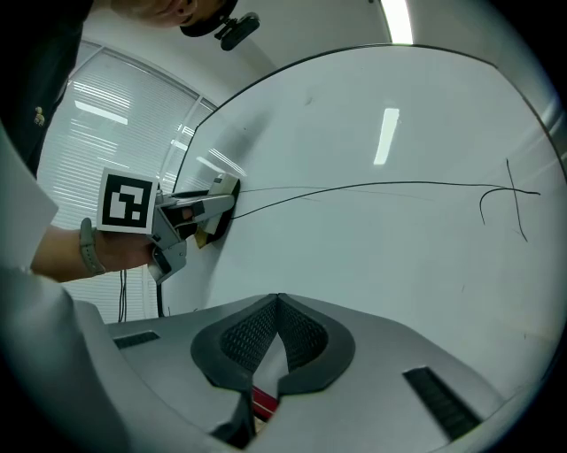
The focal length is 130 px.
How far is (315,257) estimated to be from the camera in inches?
5.84

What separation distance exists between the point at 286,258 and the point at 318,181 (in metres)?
0.11

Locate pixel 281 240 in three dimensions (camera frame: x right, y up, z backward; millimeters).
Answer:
(-3, -20, -174)

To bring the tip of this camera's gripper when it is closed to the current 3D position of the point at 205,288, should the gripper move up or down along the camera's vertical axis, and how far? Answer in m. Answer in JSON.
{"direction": "down", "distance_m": 0.081}

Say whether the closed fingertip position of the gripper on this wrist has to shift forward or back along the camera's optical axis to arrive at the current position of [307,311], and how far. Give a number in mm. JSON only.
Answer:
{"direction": "back", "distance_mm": 34}

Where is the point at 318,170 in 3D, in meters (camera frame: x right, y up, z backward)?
(0.046, 0.072, -0.165)

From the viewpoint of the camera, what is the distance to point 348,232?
0.444ft

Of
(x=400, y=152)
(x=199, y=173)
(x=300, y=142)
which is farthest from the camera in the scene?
(x=199, y=173)

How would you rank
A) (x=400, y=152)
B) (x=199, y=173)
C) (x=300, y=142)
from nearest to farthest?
(x=400, y=152), (x=300, y=142), (x=199, y=173)

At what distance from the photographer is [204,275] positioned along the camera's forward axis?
25.0cm

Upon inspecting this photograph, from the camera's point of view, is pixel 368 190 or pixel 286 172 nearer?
pixel 368 190

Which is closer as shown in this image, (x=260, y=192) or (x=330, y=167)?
(x=330, y=167)

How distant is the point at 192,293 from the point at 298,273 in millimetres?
282

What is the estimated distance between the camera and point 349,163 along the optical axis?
0.479 ft

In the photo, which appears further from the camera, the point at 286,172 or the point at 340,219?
the point at 286,172

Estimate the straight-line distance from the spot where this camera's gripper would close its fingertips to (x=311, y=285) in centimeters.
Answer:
5.7

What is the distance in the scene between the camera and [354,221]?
0.13 meters

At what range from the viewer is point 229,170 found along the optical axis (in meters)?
0.27

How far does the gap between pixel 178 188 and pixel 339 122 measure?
56.6 centimetres

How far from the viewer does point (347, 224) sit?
13.7cm

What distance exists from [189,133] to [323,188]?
1.23 meters

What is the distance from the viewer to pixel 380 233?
0.389 feet

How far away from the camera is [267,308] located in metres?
0.09

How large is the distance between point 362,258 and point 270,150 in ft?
0.71

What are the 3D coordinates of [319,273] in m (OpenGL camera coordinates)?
(0.040, -0.055, -0.143)

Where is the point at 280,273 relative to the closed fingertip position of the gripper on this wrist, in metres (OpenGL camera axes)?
(0.003, -0.010, -0.060)

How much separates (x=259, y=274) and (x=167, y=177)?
1.04 metres
